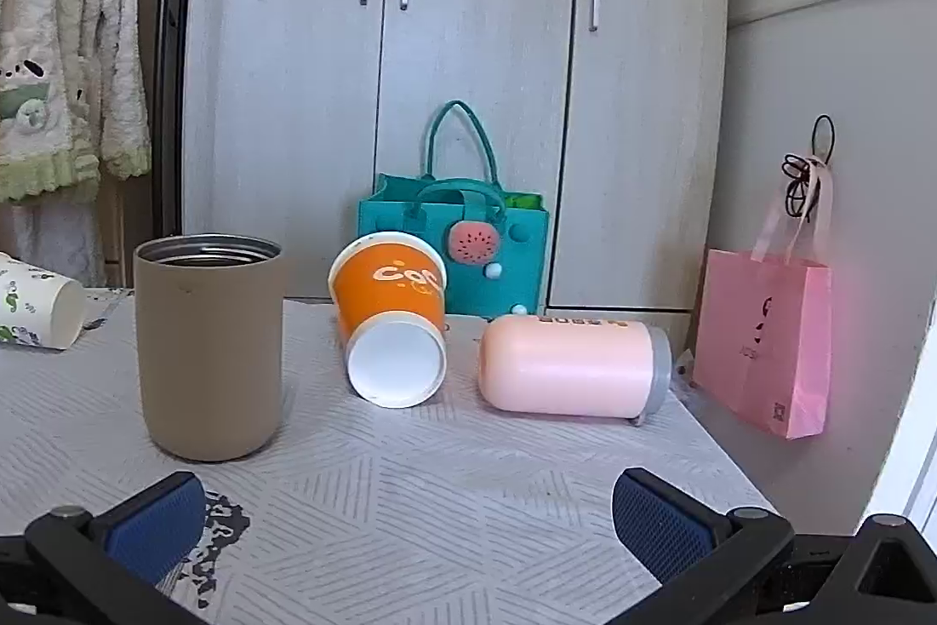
> With left and right reversed by mistake, which of the tan tumbler located at (208, 295) or the orange cup located at (387, 283) would be picked as 'the one on the right'?
the tan tumbler
> In the camera image, which one lacks the other on its right side: the teal handbag located at (486, 233) or the tan tumbler located at (208, 295)?
the teal handbag
> In a depth image where larger numbers mean farther from the camera, which would have the larger value, the teal handbag located at (486, 233) or the tan tumbler located at (208, 295)?
the teal handbag
> A list sorted from nearest to farthest from the camera puts the orange cup located at (387, 283) before the tan tumbler located at (208, 295). Is that order correct or wrong?
wrong
